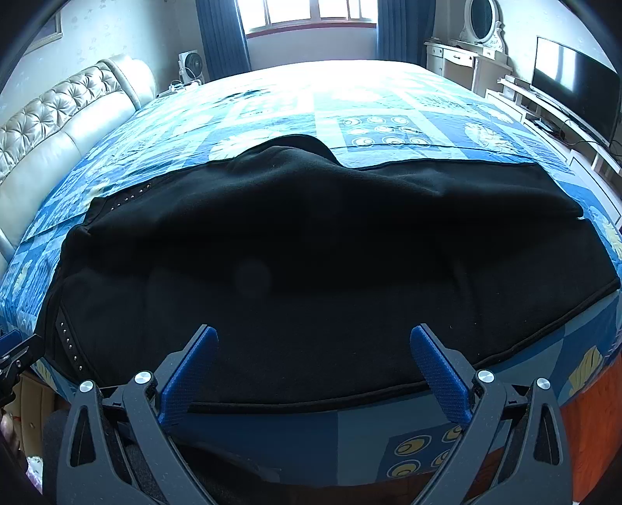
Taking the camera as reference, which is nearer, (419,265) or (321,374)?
(321,374)

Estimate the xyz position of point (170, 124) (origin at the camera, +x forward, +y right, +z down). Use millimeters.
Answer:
(561, -454, -429)

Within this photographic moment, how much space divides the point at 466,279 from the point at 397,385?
0.327 ft

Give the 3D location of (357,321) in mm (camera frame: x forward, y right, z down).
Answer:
(153, 28, 40)

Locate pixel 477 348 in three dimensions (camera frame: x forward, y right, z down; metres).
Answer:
(0.129, 0.113, 0.061)

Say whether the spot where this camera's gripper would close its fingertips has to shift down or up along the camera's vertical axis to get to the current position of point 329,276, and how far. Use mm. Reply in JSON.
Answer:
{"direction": "up", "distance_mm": 25}

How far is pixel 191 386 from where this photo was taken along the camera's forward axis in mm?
78

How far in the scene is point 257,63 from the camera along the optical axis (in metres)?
2.084

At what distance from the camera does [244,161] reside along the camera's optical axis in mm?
241

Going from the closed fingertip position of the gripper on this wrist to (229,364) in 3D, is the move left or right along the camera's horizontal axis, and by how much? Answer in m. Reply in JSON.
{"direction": "left", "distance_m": 0.058}

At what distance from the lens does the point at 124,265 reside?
19.7cm

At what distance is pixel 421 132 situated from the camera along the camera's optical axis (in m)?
0.333

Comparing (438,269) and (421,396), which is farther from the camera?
(438,269)

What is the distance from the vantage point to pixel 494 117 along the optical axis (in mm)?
431

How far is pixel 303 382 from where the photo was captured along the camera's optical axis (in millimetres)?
132

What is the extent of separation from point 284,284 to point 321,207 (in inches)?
2.61

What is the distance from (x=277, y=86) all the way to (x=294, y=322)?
0.822m

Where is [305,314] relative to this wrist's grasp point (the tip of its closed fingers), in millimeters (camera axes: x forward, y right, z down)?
(29, -7, -1)

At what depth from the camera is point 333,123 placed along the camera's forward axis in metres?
0.371

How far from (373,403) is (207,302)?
13.8cm

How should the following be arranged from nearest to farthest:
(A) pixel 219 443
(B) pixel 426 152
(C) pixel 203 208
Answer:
(A) pixel 219 443 → (C) pixel 203 208 → (B) pixel 426 152

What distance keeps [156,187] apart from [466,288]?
1.283 ft

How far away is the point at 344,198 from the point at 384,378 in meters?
0.132

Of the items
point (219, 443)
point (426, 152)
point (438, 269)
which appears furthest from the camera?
point (426, 152)

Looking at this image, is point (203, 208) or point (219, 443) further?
point (203, 208)

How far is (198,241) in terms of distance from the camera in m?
0.201

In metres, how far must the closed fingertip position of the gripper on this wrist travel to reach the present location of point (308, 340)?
0.024
